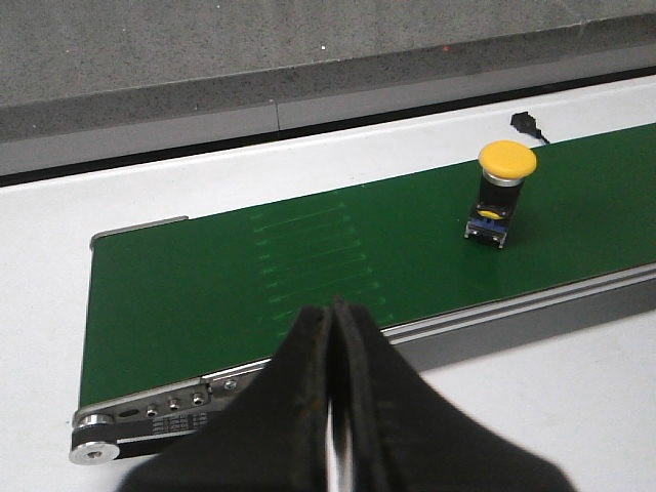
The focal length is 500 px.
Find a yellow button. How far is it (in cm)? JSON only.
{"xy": [506, 159], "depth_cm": 34.5}
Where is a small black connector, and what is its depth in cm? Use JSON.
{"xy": [525, 123], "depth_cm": 59.9}
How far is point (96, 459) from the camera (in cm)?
30.5
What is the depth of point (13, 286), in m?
0.470
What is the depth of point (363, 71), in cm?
57.1
